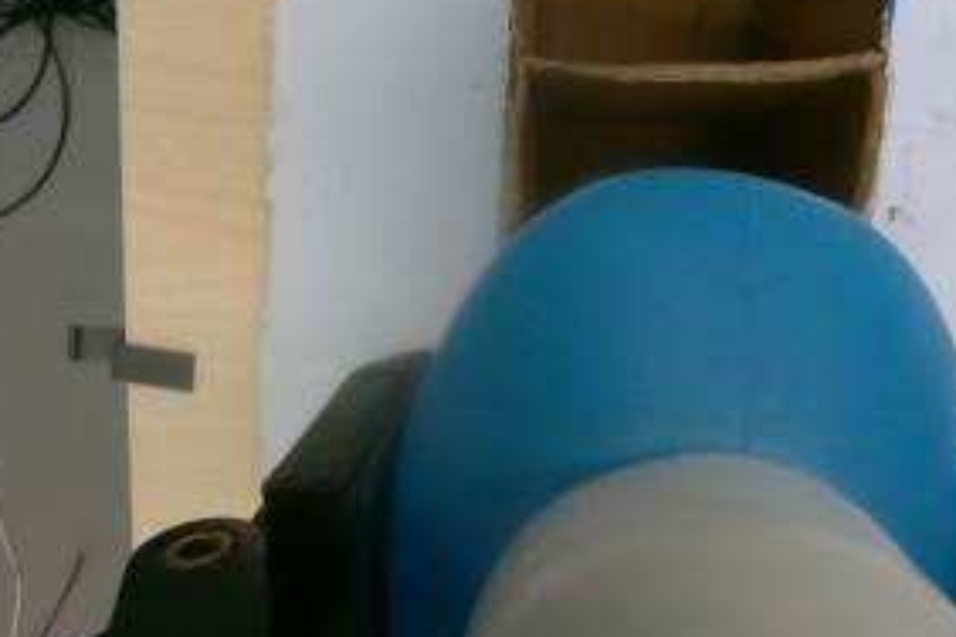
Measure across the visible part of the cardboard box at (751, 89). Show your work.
True span ≈ 9.8 cm
Opposite edges: (510, 89), (883, 89)
Span in pixels = 883 - 510 = 373 px
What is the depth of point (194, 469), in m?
0.41
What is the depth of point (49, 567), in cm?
113.1
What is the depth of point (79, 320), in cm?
106.9
